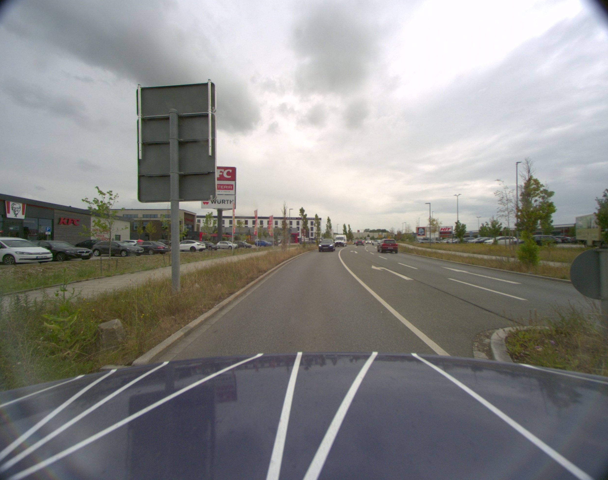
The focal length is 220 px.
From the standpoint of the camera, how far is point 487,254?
67.6ft

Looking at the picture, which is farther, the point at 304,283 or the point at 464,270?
the point at 464,270

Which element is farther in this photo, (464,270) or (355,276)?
(464,270)

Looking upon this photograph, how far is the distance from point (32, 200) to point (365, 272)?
41.3 meters

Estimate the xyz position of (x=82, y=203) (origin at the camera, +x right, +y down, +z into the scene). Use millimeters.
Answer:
(-12328, -2023, 12201)

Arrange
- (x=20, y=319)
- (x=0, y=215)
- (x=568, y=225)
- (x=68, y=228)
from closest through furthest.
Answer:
(x=20, y=319) < (x=0, y=215) < (x=68, y=228) < (x=568, y=225)

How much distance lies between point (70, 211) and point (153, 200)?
39.6 m

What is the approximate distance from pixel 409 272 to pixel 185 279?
10.1m

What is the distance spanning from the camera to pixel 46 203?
2900cm

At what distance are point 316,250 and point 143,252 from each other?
20077mm

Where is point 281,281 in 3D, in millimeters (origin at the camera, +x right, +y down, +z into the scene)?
(-927, 1673, 8875)

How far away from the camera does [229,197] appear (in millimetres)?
54800

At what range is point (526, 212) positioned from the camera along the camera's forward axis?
36.5ft

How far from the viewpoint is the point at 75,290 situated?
22.6ft

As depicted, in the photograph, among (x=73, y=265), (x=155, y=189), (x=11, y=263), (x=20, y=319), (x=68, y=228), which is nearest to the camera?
(x=20, y=319)

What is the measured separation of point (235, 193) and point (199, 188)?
51.4 metres

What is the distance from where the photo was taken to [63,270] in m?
13.4

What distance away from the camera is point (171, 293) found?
6260 mm

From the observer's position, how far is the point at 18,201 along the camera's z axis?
85.3ft

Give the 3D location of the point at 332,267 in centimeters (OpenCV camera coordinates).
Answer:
(166, 162, 1322)

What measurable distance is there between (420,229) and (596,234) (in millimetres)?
37165

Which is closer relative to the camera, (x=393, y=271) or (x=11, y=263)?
(x=393, y=271)

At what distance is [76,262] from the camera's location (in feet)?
49.3
